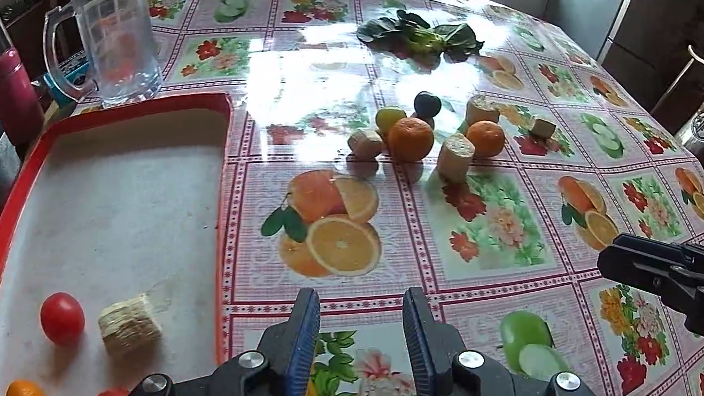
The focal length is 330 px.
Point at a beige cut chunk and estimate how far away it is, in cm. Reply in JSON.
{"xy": [457, 152], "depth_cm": 24.0}
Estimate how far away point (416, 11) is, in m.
0.453
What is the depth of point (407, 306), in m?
0.111
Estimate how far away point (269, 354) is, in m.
0.083
